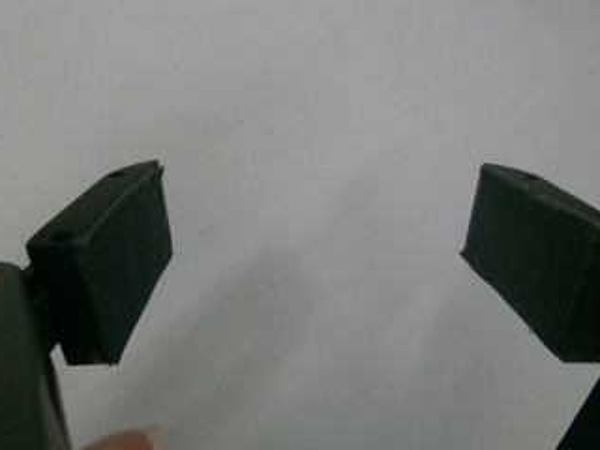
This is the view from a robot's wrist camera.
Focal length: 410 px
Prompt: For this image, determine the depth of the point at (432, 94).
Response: Somewhere near 18.6 cm.

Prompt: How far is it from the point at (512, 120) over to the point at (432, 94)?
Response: Close to 3.9 cm.

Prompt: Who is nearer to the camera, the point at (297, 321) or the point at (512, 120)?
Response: I'd say the point at (297, 321).

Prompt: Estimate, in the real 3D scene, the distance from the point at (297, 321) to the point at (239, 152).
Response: Best guess: 6.9 cm.

